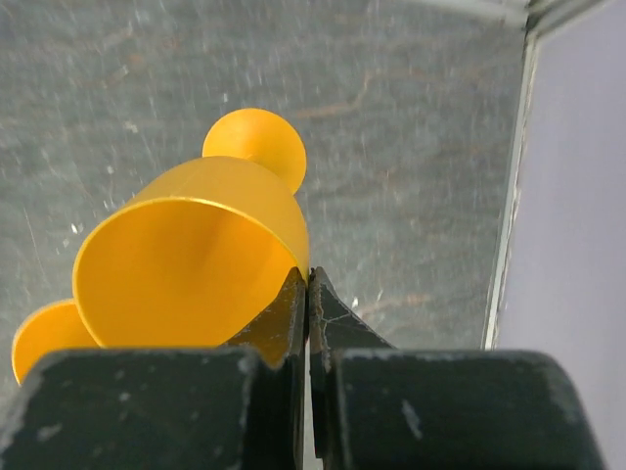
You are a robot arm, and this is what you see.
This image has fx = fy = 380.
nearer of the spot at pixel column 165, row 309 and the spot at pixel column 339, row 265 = the spot at pixel column 165, row 309
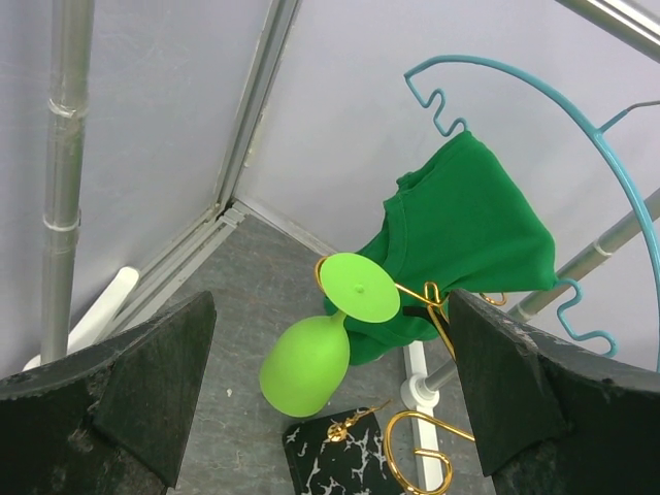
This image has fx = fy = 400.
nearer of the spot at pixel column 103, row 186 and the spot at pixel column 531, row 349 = the spot at pixel column 531, row 349
